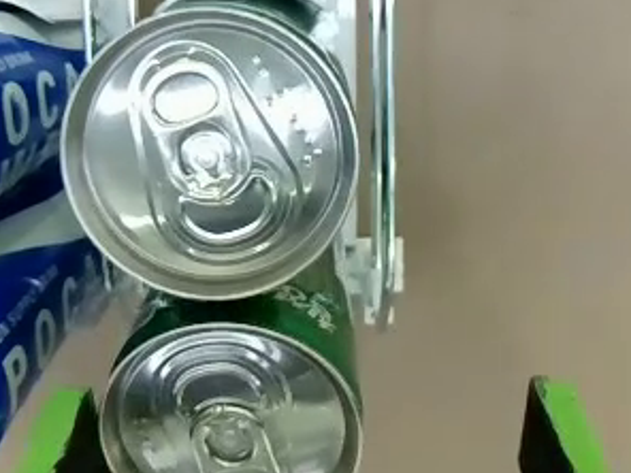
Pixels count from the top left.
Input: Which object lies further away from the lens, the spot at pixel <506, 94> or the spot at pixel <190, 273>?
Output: the spot at pixel <506, 94>
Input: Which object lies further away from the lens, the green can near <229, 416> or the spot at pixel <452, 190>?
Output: the spot at pixel <452, 190>
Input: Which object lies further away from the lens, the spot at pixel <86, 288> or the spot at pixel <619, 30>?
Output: the spot at pixel <619, 30>
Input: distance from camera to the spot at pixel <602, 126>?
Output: 0.271 m
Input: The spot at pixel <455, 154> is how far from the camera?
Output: 0.275 m
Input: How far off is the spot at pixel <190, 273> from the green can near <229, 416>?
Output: 0.029 m
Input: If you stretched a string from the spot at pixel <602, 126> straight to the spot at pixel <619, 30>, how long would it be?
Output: 0.036 m
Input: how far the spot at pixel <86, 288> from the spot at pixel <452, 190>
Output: 0.134 m
